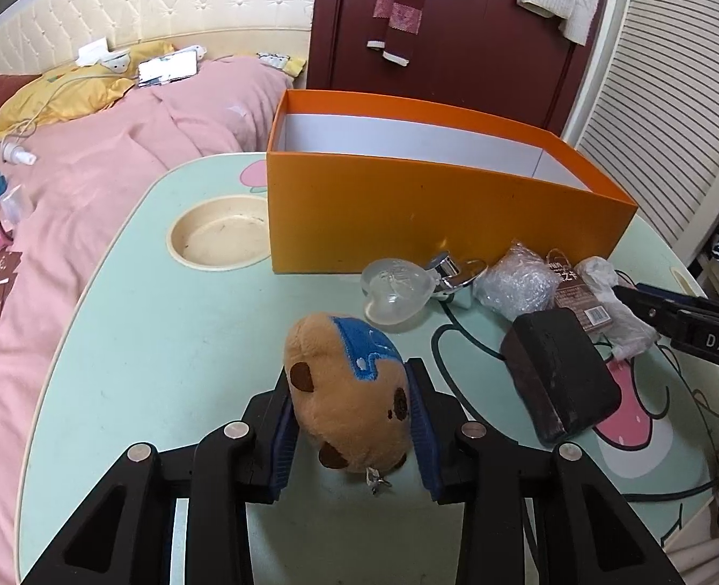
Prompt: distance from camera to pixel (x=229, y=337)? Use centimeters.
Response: around 13.6cm

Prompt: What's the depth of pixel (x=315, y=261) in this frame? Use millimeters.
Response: around 161mm

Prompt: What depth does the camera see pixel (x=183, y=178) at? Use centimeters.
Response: around 23.0cm

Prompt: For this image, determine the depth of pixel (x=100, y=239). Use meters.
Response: around 0.240m

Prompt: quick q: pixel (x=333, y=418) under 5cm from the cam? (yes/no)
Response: no

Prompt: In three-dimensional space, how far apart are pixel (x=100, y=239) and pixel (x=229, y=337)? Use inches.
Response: around 9.0in

